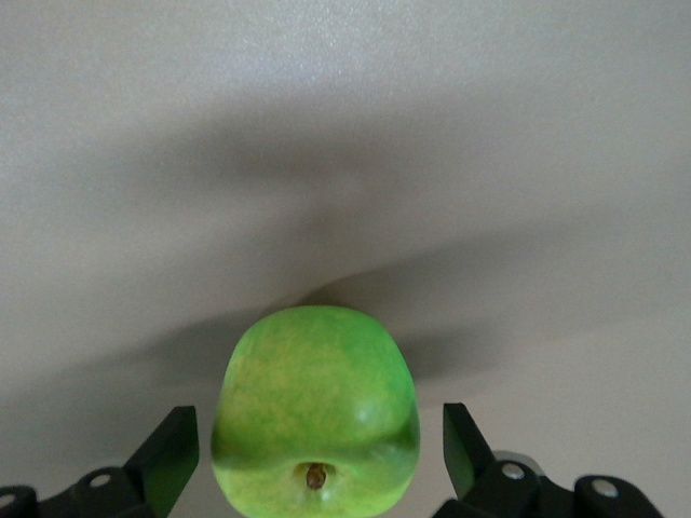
1. Need depth of the spot at pixel x=186, y=194 from the camera. Tell me briefly.
It's roughly 6.5 in from the lens.
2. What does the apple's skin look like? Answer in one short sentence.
It is smooth and slightly shiny with faint yellowish mottling.
3. Let me know the depth of the apple located at x=317, y=410. Tell me briefly.
Close to 5.3 in.
4. Estimate the camera's range to the spot at pixel x=662, y=401. Tell me briefly.
I'd estimate 8.5 in.
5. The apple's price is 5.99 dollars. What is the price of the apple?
5.99 dollars
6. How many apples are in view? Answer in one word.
One
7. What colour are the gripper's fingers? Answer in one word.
Black
